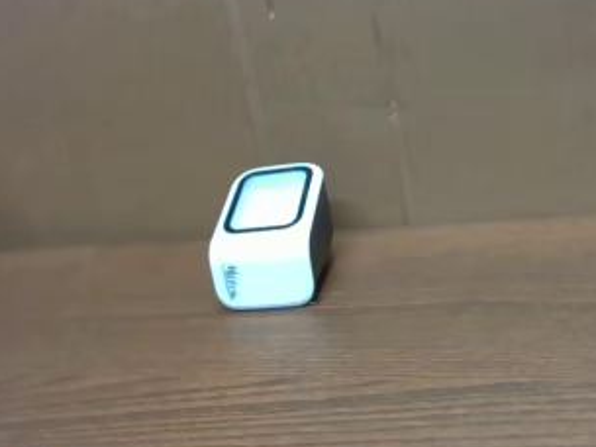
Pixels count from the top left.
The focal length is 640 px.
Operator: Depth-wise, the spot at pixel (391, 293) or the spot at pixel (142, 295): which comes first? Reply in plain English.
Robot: The spot at pixel (391, 293), I think.
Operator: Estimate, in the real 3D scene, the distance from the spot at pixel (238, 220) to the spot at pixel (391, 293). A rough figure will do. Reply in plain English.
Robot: My estimate is 6 inches.
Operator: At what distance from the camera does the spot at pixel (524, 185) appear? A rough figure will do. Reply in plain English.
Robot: 23 inches from the camera.
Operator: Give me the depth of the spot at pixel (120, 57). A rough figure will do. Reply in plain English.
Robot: Somewhere near 27 inches.
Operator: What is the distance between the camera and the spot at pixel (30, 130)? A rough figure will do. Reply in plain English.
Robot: 31 inches or so.
